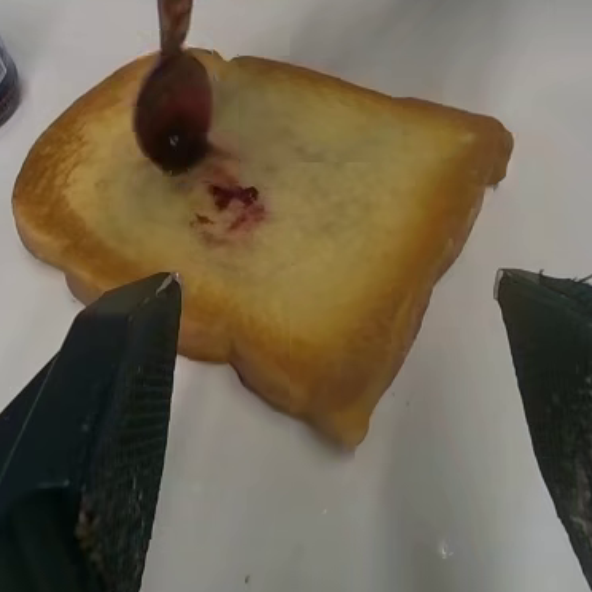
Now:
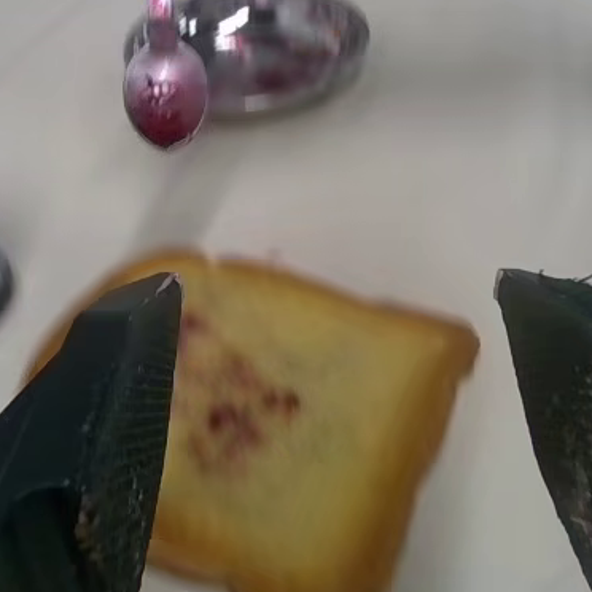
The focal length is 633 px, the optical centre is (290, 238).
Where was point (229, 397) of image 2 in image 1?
[239, 182]
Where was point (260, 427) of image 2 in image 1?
[270, 208]
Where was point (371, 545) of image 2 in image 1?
[383, 316]
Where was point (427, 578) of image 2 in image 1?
[441, 363]
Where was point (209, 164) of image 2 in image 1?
out of view
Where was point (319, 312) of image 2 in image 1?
[339, 106]
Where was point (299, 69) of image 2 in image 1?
out of view
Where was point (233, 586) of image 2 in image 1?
[234, 351]
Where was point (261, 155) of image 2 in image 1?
out of view
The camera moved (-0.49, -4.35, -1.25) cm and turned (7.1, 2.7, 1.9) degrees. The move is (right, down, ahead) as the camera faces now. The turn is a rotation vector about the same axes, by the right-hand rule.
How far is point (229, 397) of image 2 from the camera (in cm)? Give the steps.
In image 1: (239, 182)
Lens distortion: small
With the camera's turn undone = (239, 182) rotated by (-7.1, -2.7, -1.9) degrees = (208, 263)
Shift in y = 263 − 397 = -134 px
Pixels from centre = 263 − 238 = 25 px
Depth = (focal length × move down − pixels from centre × move ahead) ÷ shift = (633 × (-4.35) − 25 × (-1.25)) ÷ (-134) = (-2753.55 − (-31.25)) ÷ (-134) = -2722.3 ÷ (-134) = 20.3 cm
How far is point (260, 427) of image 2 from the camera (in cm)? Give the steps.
In image 1: (270, 208)
Lens distortion: small
With the camera's turn undone = (270, 208) rotated by (-7.1, -2.7, -1.9) degrees = (240, 288)
Shift in y = 288 − 427 = -139 px
Pixels from centre = 288 − 238 = 50 px
Depth = (focal length × move down − pixels from centre × move ahead) ÷ shift = (633 × (-4.35) − 50 × (-1.25)) ÷ (-139) = (-2753.55 − (-62.5)) ÷ (-139) = -2691.05 ÷ (-139) = 19.4 cm
